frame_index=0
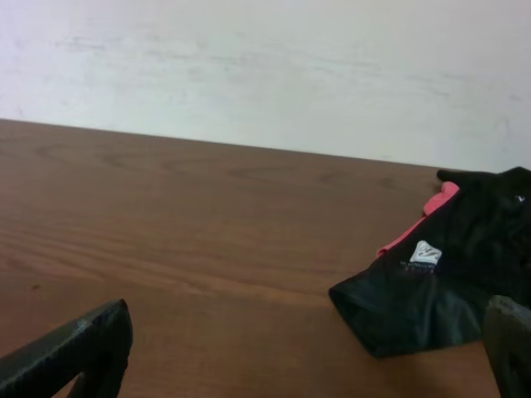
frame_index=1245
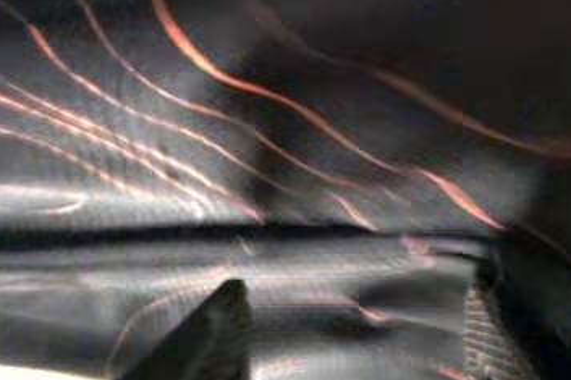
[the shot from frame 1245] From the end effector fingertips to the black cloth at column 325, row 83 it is 4.3cm.
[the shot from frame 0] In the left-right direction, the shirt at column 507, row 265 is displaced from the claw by 20.5cm right.
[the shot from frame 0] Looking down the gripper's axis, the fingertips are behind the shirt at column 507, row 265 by 23.1cm.
